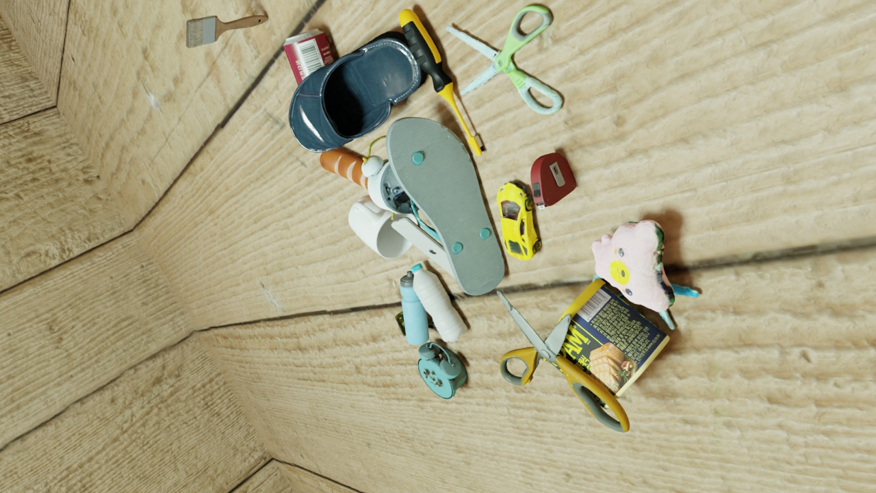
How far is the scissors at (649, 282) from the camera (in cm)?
71.1
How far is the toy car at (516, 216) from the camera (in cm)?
79.6
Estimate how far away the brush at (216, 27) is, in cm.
97.0
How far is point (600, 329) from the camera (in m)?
0.716
